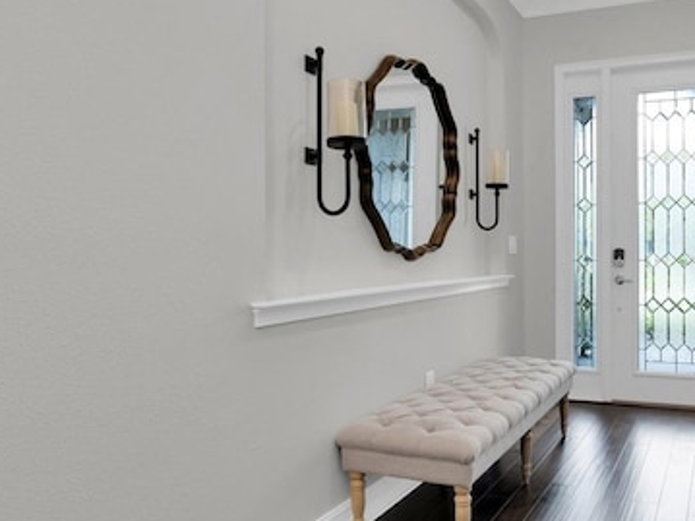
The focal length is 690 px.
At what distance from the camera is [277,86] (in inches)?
91.1

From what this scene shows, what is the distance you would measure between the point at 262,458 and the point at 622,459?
76.3 inches

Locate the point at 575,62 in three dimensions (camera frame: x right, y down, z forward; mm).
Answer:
(1534, -1329, 4429)

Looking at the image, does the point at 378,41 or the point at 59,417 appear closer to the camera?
the point at 59,417

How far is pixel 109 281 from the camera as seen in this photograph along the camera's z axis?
1.63 meters

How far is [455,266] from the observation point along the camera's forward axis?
368 cm

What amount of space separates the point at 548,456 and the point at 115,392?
7.70 feet

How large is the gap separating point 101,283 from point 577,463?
2425mm

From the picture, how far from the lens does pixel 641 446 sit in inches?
133

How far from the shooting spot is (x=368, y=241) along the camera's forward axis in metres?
2.83

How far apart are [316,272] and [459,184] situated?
1.45 m

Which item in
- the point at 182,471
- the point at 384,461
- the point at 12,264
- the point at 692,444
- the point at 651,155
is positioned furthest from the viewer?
the point at 651,155

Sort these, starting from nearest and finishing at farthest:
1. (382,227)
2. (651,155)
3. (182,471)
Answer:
(182,471), (382,227), (651,155)

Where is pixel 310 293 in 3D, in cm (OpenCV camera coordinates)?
(-12, 12, 249)

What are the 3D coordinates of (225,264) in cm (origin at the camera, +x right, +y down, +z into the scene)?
(-33, 1, 197)

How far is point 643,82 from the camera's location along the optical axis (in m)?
4.25

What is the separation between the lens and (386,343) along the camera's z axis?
2822 mm

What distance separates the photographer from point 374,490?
106 inches

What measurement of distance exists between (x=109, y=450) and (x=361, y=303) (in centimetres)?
117

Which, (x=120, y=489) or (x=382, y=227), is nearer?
(x=120, y=489)

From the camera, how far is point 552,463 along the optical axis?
3.19 m

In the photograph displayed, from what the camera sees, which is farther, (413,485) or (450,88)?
(450,88)

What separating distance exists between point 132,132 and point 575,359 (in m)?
3.61
